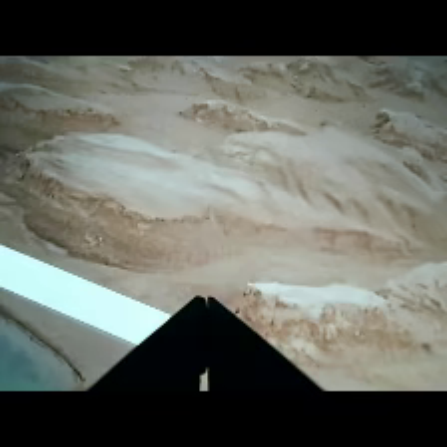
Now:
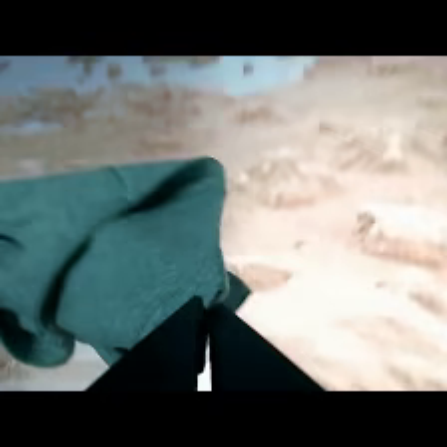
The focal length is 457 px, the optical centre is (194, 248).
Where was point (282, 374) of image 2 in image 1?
on the gripper
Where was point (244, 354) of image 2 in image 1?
on the gripper
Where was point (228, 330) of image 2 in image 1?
on the gripper
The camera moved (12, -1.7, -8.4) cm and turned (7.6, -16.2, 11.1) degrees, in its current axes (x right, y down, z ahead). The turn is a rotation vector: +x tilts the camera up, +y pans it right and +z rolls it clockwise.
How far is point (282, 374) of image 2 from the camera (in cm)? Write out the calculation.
In image 1: it moves with the camera, so can't triangulate
Estimated depth ≈ 10.8 cm
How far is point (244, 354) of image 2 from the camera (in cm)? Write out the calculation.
In image 1: it moves with the camera, so can't triangulate
Estimated depth ≈ 11.7 cm
